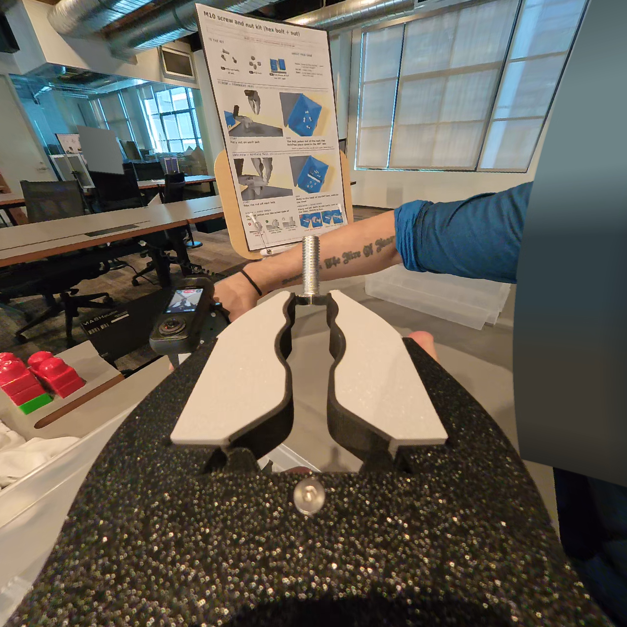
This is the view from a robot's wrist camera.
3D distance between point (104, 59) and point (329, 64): 22.7 ft
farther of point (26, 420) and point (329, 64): point (329, 64)
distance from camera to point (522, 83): 12.2 ft
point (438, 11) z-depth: 12.7 ft
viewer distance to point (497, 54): 12.2 ft
